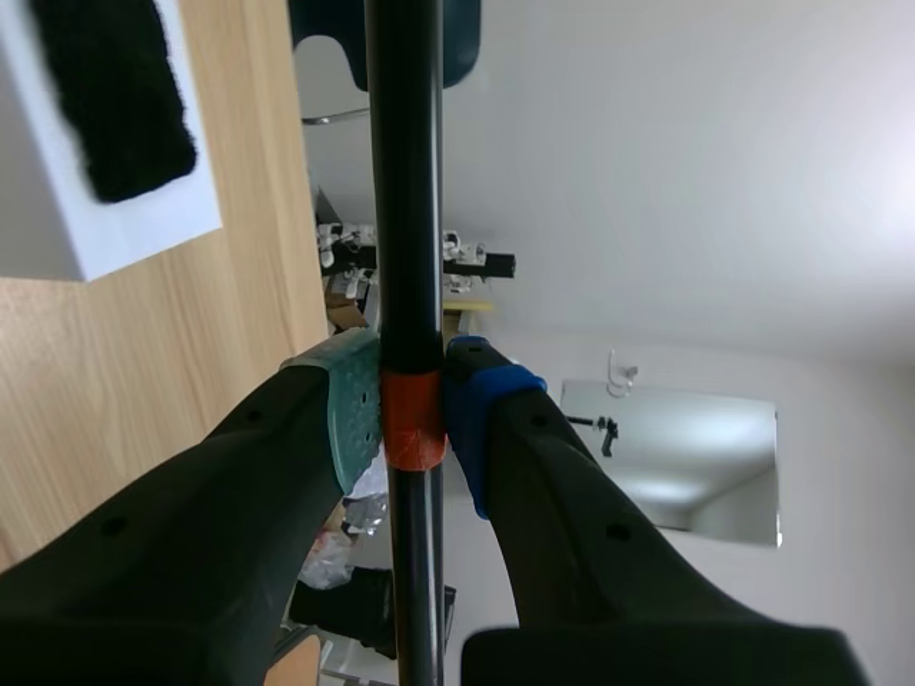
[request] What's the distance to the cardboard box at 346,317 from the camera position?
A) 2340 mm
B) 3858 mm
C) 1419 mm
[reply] A
